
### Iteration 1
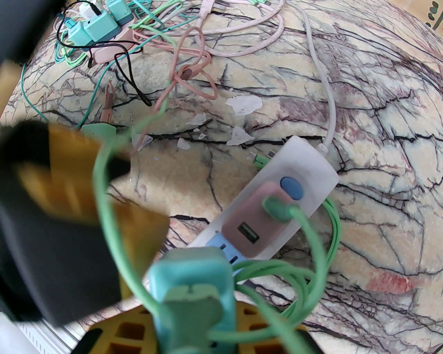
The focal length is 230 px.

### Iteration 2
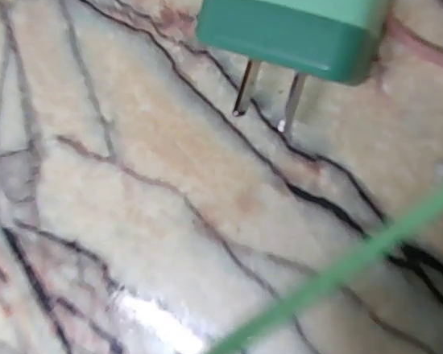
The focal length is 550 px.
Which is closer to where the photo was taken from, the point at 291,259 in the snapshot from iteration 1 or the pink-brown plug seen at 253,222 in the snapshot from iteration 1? the pink-brown plug seen at 253,222 in the snapshot from iteration 1
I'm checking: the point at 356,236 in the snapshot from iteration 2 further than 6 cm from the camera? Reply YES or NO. YES
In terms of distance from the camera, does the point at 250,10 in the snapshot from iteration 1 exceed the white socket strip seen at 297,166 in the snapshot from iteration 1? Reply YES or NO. YES
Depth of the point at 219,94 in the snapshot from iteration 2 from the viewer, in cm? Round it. about 15 cm
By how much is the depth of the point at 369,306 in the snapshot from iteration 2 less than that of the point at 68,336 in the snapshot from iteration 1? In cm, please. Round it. 8 cm
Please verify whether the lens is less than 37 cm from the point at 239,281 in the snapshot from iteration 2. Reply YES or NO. YES
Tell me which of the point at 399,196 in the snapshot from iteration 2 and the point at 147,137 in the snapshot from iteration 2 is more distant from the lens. the point at 147,137 in the snapshot from iteration 2
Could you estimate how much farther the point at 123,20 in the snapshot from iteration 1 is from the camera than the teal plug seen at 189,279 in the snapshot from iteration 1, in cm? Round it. about 20 cm
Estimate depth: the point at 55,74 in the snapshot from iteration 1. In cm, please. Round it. about 35 cm
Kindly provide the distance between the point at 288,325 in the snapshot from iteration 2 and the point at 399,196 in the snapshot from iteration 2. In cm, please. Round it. about 5 cm
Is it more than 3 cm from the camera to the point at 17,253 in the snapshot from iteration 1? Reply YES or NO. YES
